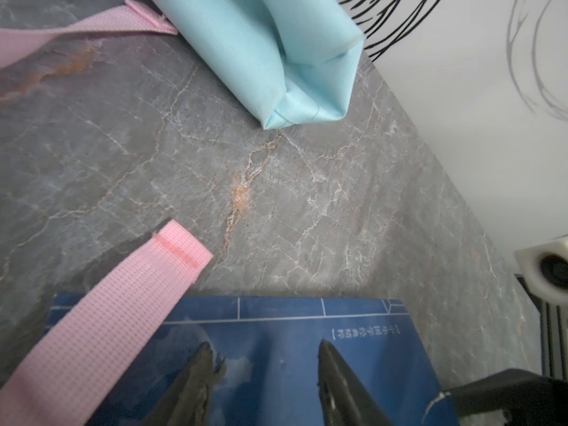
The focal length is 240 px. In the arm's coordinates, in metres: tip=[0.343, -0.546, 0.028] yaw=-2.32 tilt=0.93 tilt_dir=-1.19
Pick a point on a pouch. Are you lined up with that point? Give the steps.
Pouch: at (279, 54)
Going straight down, the gripper lands at: (250, 350)
Offset right in the picture ≈ 0.007 m
Offset up in the picture ≈ 0.150 m
Picture right, in the arm's axes = (cos(yaw), sin(yaw)) = (cos(-2.32), sin(-2.32)) = (-0.681, -0.732)
Picture up, in the arm's axes = (-sin(yaw), cos(yaw)) = (0.732, -0.681)
Move = offset right × picture right + offset up × picture up = 0.007 × (-0.681, -0.732) + 0.150 × (0.732, -0.681) = (0.105, -0.107) m
Goal = tip + move = (0.343, -0.546) + (0.105, -0.107) = (0.448, -0.653) m
Length of the move = √(0.105² + (-0.107)²) = 0.150 m
Lined up (within 0.02 m)? 0.150 ≥ 0.02, so no
